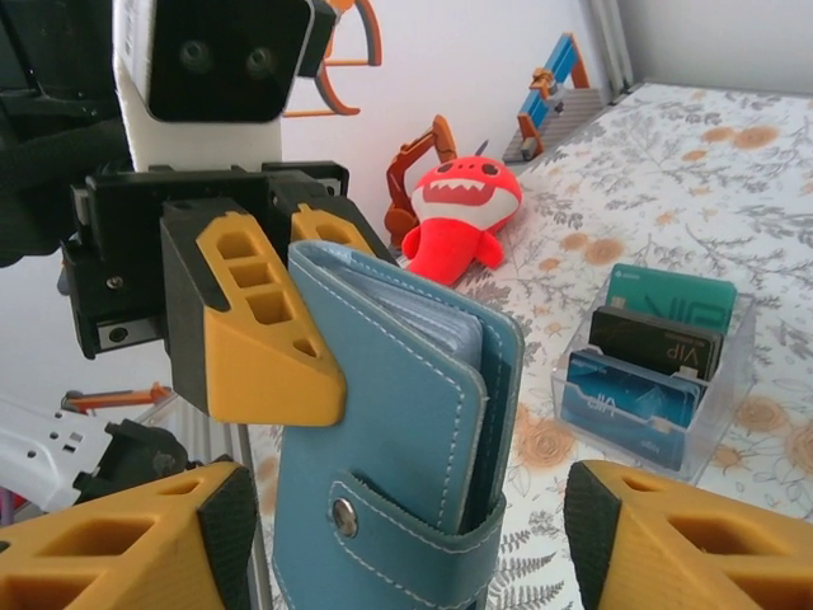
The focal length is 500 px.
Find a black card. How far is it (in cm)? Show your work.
Location: (665, 346)
Edge pixels: (591, 328), (718, 359)
Size in pixels = √((718 − 591)² + (359 − 328)²) = 131 px
Real size ≈ 8.7 cm
Distance from the camera = focal length × real size / size in pixels = 500 × 8.7 / 131 = 33.2 cm
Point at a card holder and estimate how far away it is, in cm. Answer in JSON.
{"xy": [390, 505], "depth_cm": 10.9}
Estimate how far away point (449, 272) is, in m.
0.570
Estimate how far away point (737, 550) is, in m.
0.069
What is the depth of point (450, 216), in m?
0.574
